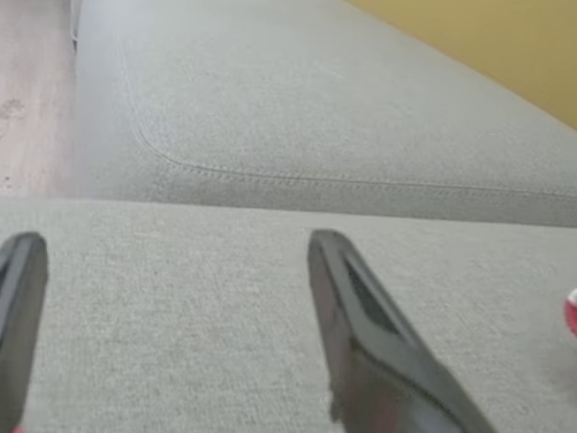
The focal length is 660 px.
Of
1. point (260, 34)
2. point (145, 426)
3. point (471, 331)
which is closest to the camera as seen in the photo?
point (145, 426)

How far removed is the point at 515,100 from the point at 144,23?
49.6 centimetres

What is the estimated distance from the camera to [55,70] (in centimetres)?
171.1

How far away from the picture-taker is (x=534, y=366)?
299 millimetres

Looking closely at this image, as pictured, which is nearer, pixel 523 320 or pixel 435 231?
pixel 523 320

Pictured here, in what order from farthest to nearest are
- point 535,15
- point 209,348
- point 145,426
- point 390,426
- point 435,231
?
point 535,15 → point 435,231 → point 209,348 → point 145,426 → point 390,426

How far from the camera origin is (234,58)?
0.746 meters

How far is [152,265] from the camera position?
31.3 cm

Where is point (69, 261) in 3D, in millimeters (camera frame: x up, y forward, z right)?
(-21, 299, -103)

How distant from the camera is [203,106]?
0.620 m

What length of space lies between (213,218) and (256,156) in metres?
0.201

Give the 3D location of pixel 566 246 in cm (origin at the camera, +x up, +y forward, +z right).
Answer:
(-1.8, 43.4, 16.8)

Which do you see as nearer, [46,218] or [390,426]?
[390,426]

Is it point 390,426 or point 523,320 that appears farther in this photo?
point 523,320

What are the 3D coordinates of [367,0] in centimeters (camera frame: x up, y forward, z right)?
(47.9, 149.4, 17.1)

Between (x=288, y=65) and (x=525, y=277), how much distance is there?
17.61 inches

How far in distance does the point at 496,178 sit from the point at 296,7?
58.5 cm

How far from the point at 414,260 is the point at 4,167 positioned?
982 millimetres

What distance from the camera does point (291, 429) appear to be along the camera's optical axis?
0.763 feet

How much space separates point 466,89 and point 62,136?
2.752 feet

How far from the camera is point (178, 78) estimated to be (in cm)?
68.3

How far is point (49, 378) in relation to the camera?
22.6 centimetres

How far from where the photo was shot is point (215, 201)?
55.2cm
